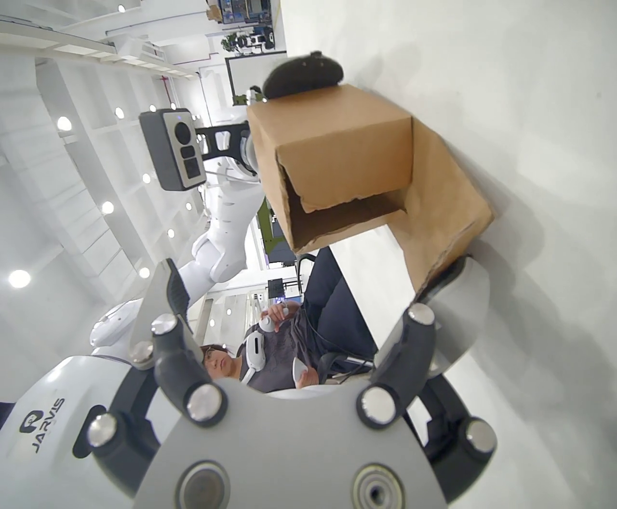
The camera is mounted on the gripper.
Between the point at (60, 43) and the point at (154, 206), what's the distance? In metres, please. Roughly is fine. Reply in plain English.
That's roughly 3.4 metres.
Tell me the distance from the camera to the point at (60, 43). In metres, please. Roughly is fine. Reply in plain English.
It's about 3.2 metres away.
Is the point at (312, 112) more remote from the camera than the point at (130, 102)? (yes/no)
No
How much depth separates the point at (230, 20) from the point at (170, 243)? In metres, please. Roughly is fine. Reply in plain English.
I'd say 1.7 metres.
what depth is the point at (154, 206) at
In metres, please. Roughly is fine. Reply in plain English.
5.7 metres or so.
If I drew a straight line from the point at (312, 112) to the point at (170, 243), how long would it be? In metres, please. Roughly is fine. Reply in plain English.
About 6.9 metres apart.
